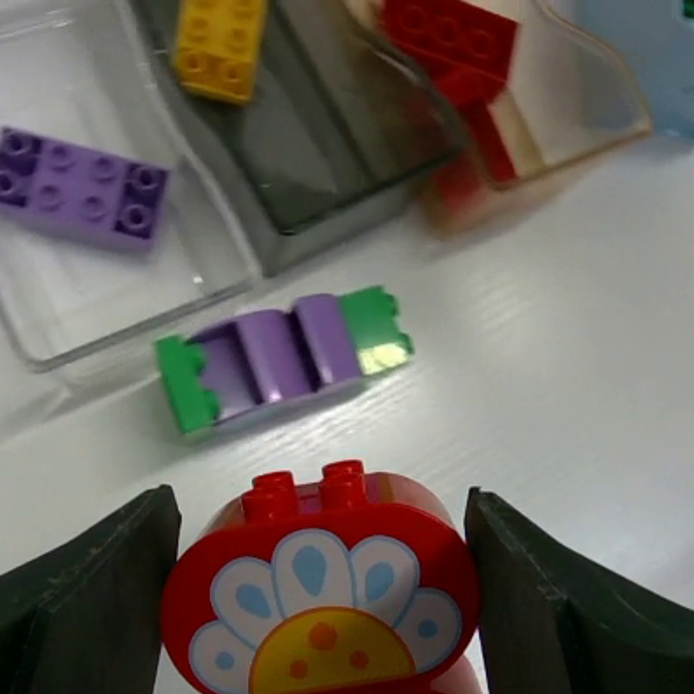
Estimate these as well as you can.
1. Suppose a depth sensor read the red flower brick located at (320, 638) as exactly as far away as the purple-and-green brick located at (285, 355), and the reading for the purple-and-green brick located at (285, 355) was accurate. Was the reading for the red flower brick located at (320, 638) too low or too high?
Too high.
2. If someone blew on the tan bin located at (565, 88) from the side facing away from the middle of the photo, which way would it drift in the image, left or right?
Left.
